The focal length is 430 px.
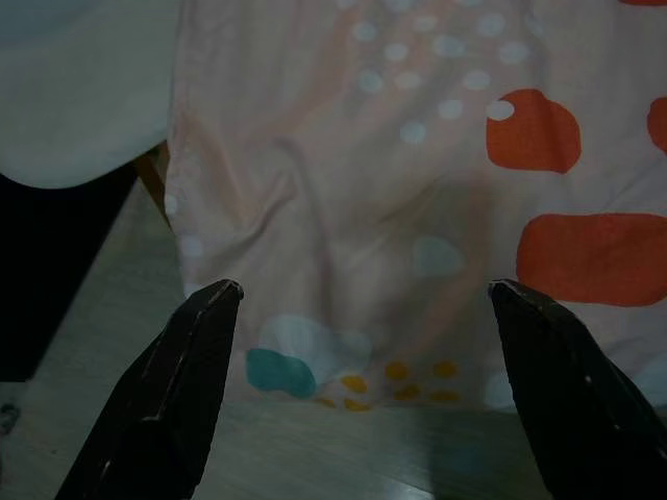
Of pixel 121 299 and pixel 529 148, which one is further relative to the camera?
pixel 121 299

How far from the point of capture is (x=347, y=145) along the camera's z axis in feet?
0.810

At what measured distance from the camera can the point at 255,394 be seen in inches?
10.60

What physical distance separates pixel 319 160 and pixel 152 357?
186 millimetres

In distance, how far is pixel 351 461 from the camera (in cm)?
69.3

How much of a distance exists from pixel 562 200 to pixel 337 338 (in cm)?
14.5

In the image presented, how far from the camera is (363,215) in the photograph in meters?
0.241

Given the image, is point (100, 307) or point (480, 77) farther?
point (100, 307)

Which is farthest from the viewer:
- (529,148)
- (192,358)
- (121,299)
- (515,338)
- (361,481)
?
(121,299)

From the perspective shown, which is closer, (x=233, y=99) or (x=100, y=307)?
(x=233, y=99)

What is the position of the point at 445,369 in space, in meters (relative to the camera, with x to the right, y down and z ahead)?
(0.064, 0.072, 0.252)

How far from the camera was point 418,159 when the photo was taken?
9.50 inches

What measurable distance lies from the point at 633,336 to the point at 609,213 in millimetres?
68

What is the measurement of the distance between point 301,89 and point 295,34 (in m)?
0.038

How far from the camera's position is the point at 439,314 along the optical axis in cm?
24.2

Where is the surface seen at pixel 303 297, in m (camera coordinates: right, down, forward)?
(-0.019, 0.028, 0.240)

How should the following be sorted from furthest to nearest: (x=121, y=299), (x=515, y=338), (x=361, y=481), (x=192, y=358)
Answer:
(x=121, y=299), (x=361, y=481), (x=515, y=338), (x=192, y=358)

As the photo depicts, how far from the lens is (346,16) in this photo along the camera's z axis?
0.858 feet

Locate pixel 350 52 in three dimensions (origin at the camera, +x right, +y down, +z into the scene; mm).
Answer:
(8, -118, 256)

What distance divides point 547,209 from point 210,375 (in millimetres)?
206

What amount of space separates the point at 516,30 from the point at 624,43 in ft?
0.196

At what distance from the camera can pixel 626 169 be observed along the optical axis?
22.6 cm

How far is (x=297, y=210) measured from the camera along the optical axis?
24.2 centimetres
